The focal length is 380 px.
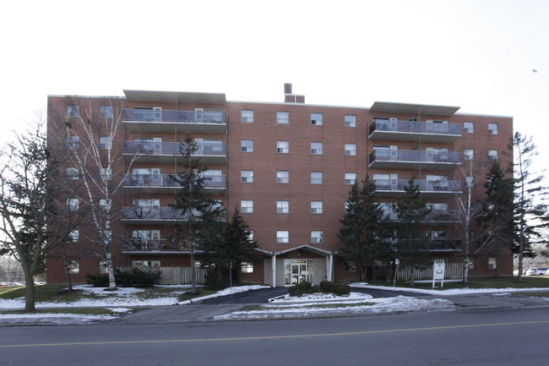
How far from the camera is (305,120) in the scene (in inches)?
1364

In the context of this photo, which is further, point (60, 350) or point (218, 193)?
point (218, 193)

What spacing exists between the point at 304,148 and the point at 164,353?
27.5 meters

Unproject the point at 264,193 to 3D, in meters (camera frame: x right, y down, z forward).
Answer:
(-0.85, 0.96, 33.34)

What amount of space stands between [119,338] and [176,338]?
64.4 inches

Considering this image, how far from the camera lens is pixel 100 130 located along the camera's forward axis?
26.8 metres

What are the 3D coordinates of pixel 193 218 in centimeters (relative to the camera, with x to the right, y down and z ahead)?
(-517, 227, 2439)

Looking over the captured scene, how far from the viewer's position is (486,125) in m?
36.8

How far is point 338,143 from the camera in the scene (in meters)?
34.8

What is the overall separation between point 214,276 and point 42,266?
15.1 meters

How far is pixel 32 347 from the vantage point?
9.16m

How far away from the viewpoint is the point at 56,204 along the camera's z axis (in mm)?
20172

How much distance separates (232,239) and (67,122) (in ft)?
47.9

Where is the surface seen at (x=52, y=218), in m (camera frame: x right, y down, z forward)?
(-12.97, 2.08, 22.28)

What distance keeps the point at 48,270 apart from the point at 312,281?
72.0 feet

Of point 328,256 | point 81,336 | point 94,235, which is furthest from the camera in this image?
point 328,256

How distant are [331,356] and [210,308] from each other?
11.3m

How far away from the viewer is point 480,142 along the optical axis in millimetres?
36500

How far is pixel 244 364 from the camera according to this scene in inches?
282

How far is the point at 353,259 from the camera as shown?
97.6ft

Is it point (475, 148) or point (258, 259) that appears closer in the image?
point (258, 259)

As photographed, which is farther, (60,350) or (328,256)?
(328,256)

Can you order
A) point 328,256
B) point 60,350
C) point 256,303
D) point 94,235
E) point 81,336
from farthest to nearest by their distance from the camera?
1. point 328,256
2. point 94,235
3. point 256,303
4. point 81,336
5. point 60,350
